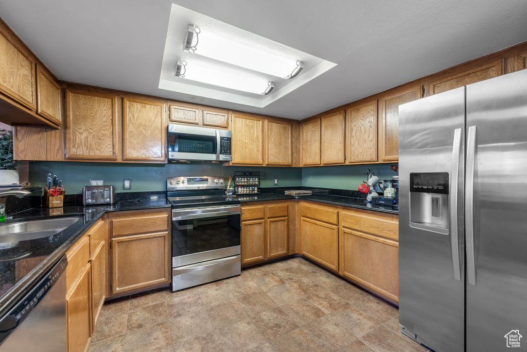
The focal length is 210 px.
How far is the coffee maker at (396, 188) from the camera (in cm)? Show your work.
Opposite edges: (395, 175), (395, 209)
Real size ≈ 35.7 cm
Size in the image = 209 - 175 = 34 px
Depth = focal length × real size / size in the image = 210 × 35.7 / 34 = 220.5 cm
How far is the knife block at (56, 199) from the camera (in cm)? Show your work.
Opposite edges: (43, 195), (64, 195)
Real size ≈ 20.0 cm
Size in the image = 64 - 43 = 21 px
Depth = focal length × real size / size in the image = 210 × 20.0 / 21 = 200.0 cm
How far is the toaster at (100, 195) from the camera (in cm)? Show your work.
Opposite edges: (83, 195), (114, 194)
Real size ≈ 33.0 cm
Size in the image = √((114 - 83)² + (195 - 194)²) = 31 px
Depth = focal length × real size / size in the image = 210 × 33.0 / 31 = 223.5 cm
